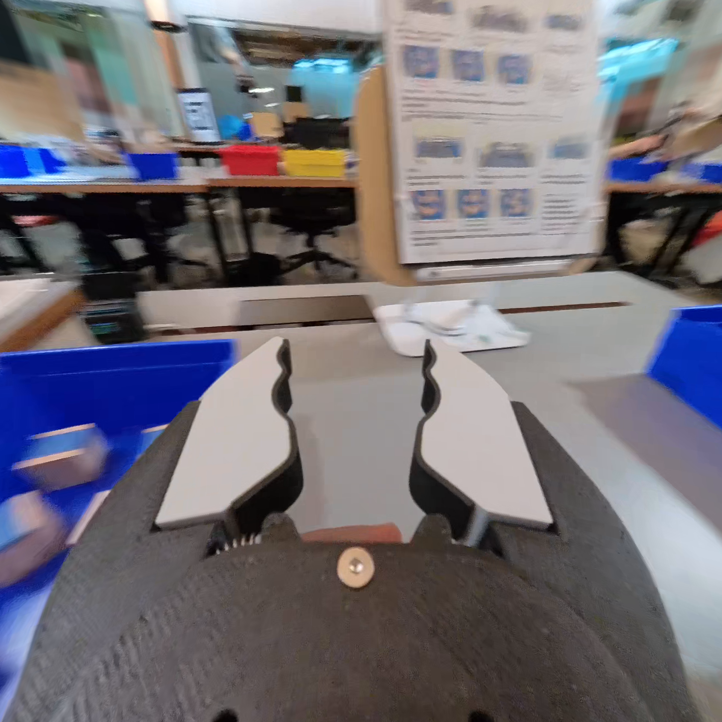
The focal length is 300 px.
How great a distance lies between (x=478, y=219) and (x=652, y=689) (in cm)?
41.0

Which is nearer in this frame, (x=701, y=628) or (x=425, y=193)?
(x=701, y=628)

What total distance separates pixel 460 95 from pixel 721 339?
0.41 metres

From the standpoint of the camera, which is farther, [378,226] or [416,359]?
[416,359]

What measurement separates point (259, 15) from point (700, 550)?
7.72 metres

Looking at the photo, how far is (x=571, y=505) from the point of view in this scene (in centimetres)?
6.4

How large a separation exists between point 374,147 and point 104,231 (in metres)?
2.02

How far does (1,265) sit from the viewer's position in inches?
67.00

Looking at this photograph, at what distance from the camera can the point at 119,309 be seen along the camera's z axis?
0.45 metres

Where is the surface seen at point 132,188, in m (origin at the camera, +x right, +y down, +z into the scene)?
(-1.013, -0.764, 1.343)

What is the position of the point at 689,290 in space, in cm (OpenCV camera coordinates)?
(268.9, -57.7, 248.0)

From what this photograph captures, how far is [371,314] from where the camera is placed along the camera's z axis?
22.35 inches

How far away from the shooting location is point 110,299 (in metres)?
0.47

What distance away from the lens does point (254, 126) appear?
11.377ft

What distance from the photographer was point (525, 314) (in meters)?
0.59

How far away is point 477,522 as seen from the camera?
0.06 metres

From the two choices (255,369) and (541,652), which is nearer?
(541,652)

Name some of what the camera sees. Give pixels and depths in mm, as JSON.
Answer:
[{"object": "clipboard stand", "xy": [488, 137], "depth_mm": 358}, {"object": "cubes", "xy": [58, 457], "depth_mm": 262}, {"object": "grey table", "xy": [351, 394], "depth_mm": 396}]
